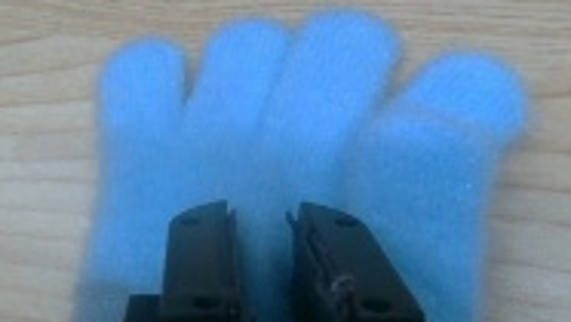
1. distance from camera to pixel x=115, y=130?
approximately 12.0 cm
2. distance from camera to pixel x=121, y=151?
approximately 11.3 cm
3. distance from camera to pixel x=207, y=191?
approximately 10.4 cm
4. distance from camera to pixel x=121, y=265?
approximately 10.2 cm
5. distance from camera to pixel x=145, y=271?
approximately 9.9 cm
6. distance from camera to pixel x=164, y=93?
approximately 12.0 cm
